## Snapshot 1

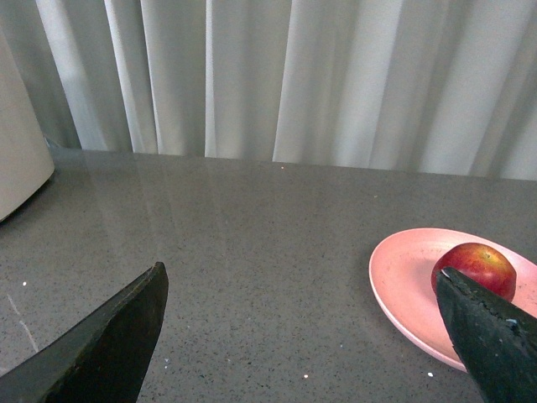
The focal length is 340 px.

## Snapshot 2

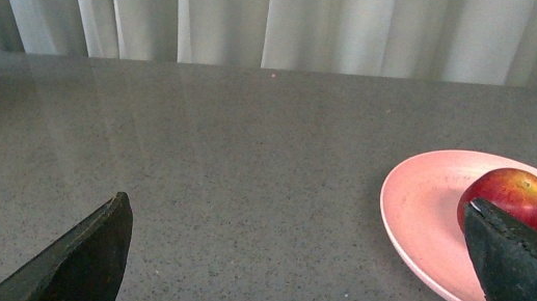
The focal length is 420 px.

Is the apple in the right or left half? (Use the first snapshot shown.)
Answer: right
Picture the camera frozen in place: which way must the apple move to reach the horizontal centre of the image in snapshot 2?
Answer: left
